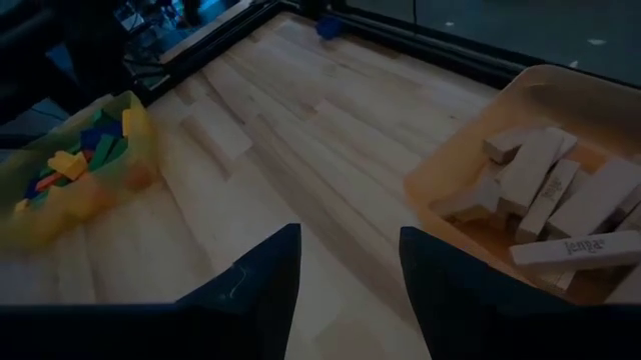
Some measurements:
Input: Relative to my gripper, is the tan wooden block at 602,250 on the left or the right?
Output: My answer: right.
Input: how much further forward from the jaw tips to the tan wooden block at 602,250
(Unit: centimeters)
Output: About 8.2 cm, forward only.
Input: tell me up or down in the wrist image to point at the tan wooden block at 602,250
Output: Shift down.
